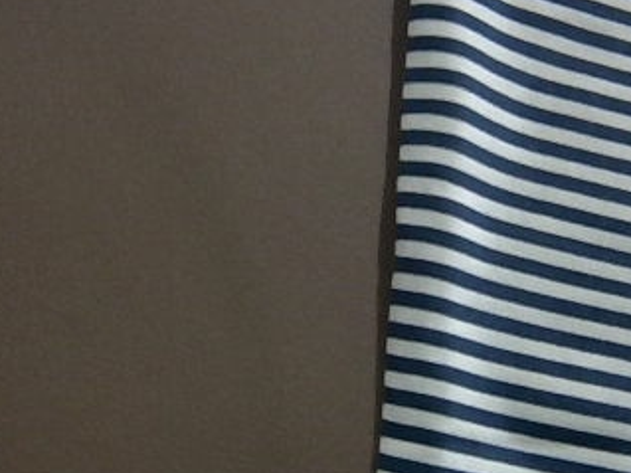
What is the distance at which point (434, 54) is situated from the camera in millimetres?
184

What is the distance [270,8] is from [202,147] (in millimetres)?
31

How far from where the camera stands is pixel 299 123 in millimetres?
183

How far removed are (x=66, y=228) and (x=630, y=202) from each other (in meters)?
0.11

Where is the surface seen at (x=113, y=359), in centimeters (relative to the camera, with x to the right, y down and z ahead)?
(-3.7, 2.3, 17.1)

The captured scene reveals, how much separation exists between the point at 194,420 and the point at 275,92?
0.07 m

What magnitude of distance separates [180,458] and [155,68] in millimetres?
75

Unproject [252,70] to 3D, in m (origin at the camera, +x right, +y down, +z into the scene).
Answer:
(-0.012, -0.033, 0.183)

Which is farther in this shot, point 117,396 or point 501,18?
point 501,18

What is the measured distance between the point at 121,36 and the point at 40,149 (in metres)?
0.03

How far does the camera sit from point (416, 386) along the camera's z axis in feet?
0.57

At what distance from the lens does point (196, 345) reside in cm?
17.3

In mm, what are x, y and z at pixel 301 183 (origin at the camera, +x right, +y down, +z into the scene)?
(-3, -10, 181)

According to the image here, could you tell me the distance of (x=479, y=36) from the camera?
187 millimetres

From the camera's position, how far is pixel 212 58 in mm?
182

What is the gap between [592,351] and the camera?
0.596 feet

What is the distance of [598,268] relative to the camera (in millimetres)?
185

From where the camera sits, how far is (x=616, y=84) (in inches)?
7.59

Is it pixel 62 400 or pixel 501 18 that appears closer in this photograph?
pixel 62 400

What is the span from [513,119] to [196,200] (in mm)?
66
